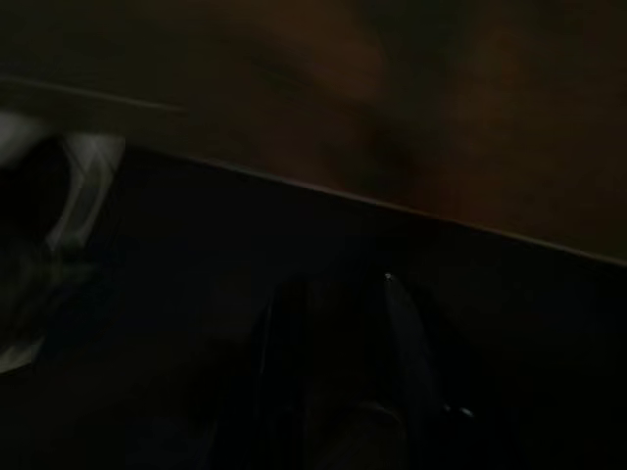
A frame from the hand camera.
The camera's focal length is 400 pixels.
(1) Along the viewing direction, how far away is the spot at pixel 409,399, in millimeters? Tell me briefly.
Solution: Measured from the camera, the spot at pixel 409,399 is 76 mm away.
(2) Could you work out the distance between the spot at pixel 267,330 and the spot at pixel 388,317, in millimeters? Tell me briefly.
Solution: The distance from the spot at pixel 267,330 to the spot at pixel 388,317 is 26 mm.
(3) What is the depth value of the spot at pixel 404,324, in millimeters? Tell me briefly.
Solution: The estimated depth of the spot at pixel 404,324 from the camera is 81 mm.
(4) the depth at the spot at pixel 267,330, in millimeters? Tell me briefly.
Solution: The camera is separated from the spot at pixel 267,330 by 78 mm.
